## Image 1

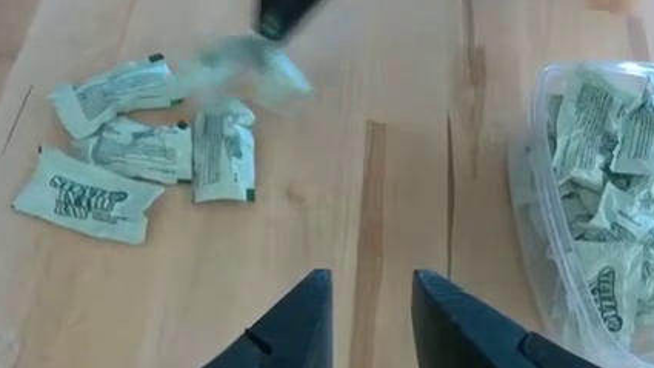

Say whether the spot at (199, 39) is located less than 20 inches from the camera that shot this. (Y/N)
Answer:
Y
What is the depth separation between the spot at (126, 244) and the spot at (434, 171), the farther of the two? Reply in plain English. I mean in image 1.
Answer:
Depth difference is 1.5 inches.
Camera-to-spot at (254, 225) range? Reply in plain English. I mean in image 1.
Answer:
Approximately 9.0 inches.
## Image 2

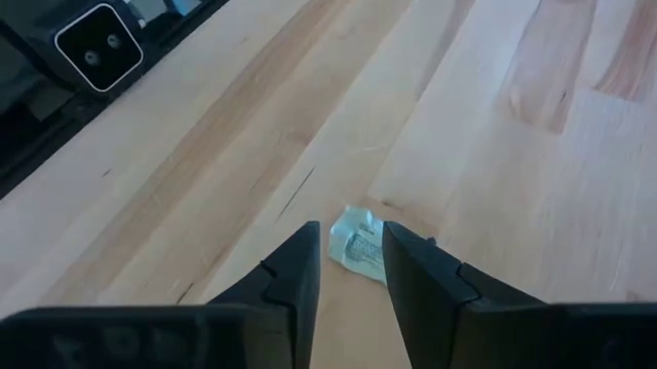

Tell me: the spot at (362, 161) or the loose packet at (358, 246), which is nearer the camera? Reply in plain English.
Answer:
The loose packet at (358, 246), I think.
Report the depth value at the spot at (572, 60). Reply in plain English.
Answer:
It's 9.2 inches away.
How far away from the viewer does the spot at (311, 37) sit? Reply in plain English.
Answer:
It's about 10.1 inches away.
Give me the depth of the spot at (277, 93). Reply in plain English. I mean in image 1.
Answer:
About 10.2 inches.
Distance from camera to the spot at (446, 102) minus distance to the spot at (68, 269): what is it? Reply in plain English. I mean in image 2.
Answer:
Approximately 1.9 inches.
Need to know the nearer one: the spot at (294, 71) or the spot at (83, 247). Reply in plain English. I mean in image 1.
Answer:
The spot at (83, 247) is closest.
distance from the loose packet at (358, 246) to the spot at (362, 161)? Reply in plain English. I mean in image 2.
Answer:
Approximately 2.1 inches.
